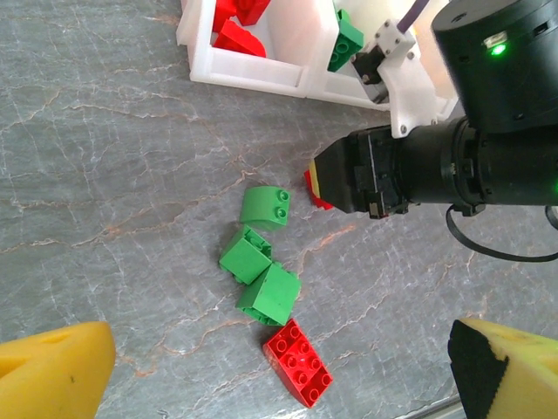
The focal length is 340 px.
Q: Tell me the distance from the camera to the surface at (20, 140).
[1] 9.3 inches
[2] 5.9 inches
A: [1] 9.3 inches
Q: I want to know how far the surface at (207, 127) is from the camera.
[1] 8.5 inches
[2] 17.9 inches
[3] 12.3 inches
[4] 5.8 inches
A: [3] 12.3 inches
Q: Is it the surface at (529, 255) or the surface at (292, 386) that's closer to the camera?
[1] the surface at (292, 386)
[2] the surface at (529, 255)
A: [1] the surface at (292, 386)
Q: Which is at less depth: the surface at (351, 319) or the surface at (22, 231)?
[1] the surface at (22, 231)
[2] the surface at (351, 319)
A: [1] the surface at (22, 231)
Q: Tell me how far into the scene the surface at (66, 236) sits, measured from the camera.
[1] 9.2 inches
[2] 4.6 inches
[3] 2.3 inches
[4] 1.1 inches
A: [1] 9.2 inches
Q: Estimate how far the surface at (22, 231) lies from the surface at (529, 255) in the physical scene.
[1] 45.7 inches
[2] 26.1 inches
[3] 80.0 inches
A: [2] 26.1 inches
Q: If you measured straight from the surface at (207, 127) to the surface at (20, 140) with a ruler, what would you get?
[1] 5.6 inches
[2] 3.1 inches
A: [1] 5.6 inches
